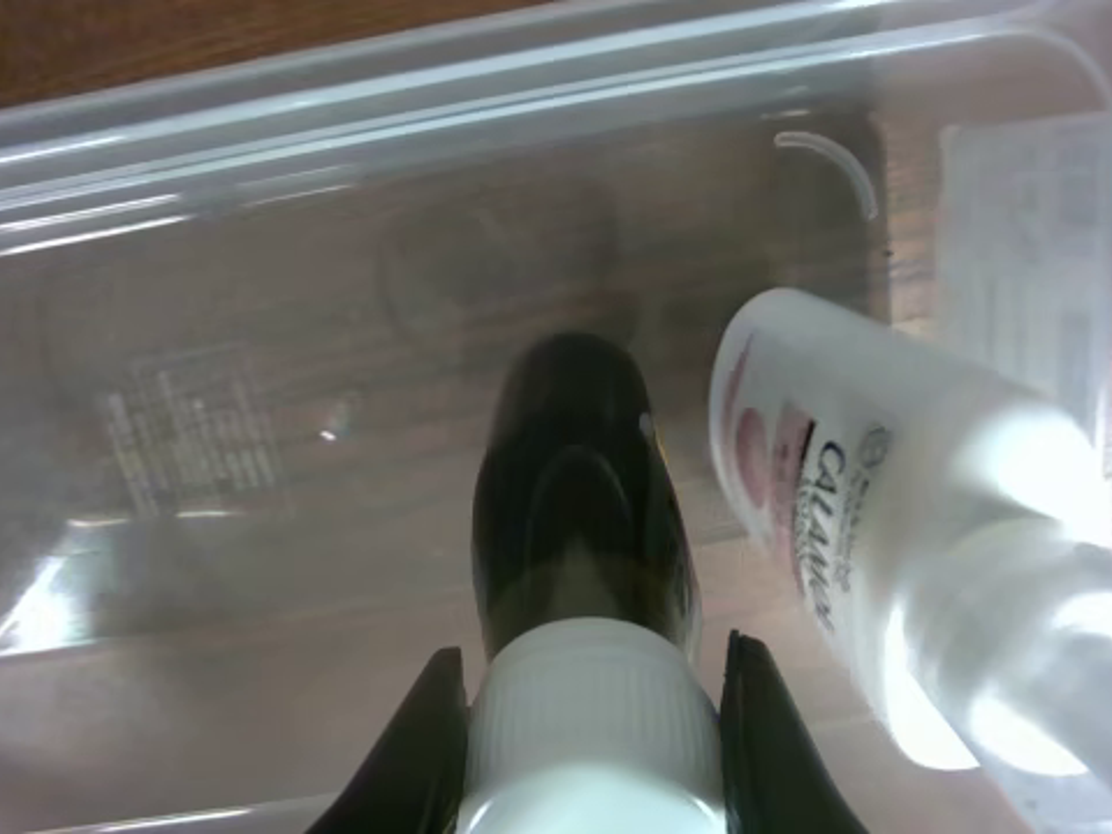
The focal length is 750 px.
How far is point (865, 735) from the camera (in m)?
0.23
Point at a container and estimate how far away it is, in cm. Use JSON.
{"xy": [191, 288], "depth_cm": 19.0}
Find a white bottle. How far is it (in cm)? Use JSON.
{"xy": [911, 483], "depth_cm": 10.6}
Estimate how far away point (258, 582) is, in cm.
21.5
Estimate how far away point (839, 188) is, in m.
0.18
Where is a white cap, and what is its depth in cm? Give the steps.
Pixel: (591, 744)
Opposite edges: (471, 726), (717, 726)
Size in pixels = 717 − 471 = 246 px
Physical size ≈ 2.4 cm
Distance from the camera = focal length × physical size ÷ size in pixels = 750 × 2.4 ÷ 246 = 7.3 cm
